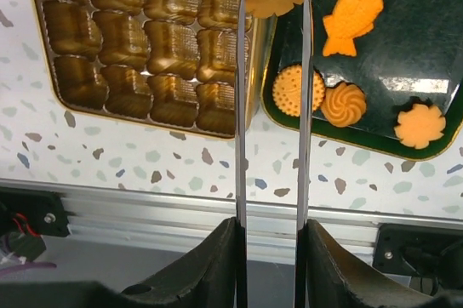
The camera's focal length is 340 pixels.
Does hugging the left side of the frame give more or less clearance from the swirl cookie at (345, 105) than hugging the right side?
more
Which way, left or right, should the robot turn its wrist to bring the swirl cookie to the middle of the picture?
right
